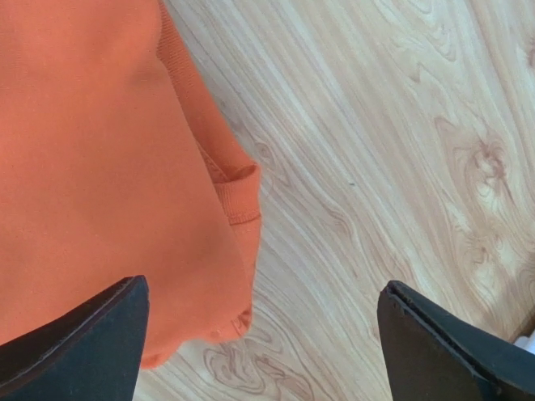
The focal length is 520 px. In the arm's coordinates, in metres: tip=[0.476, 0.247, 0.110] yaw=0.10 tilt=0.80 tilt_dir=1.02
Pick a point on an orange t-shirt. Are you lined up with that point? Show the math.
Orange t-shirt: at (2, 166)
Spot straight below the gripper: (181, 237)
Offset right in the image ~ -0.058 m
Offset up in the image ~ 0.032 m
Image right, in the arm's axes = (cos(yaw), sin(yaw)) = (cos(0.10), sin(0.10)) = (0.995, 0.100)
Image up, in the arm's axes = (-sin(yaw), cos(yaw)) = (-0.100, 0.995)
Move = offset right * image right + offset up * image up = -0.058 * (0.995, 0.100) + 0.032 * (-0.100, 0.995) = (-0.061, 0.026) m
Goal = tip + move = (0.476, 0.247) + (-0.061, 0.026) = (0.415, 0.273) m
Length of the move = sqrt((-0.061)**2 + 0.026**2) = 0.066 m
Lined up (within 0.02 m)? 0.066 >= 0.02, so no
